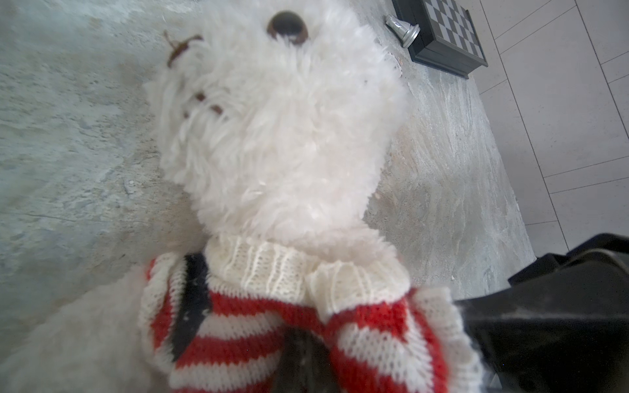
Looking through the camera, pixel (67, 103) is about 0.116 meters away.
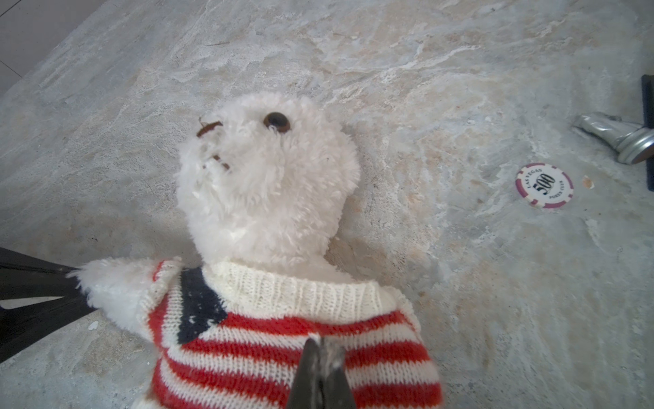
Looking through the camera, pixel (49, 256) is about 0.242 meters away.
